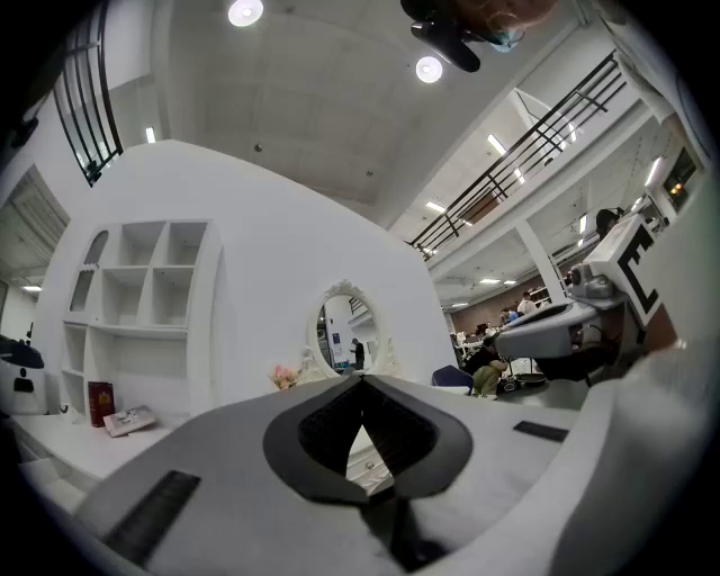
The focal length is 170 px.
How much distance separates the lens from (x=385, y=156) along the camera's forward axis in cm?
357.7

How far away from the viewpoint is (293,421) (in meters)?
0.05

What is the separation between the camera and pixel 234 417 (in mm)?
49

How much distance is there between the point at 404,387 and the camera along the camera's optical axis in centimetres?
8.5

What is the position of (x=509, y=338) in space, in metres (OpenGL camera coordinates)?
(0.151, -0.052, -0.136)

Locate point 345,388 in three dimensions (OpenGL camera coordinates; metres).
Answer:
(-0.008, -0.057, -0.087)

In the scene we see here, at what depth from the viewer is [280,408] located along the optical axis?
61mm

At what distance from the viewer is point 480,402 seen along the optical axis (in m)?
0.06

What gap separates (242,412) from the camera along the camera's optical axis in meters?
0.05

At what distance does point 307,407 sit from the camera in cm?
6.4

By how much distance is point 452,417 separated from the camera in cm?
5.3

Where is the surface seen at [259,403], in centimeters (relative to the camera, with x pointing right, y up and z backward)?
(-4.7, -5.5, -6.3)
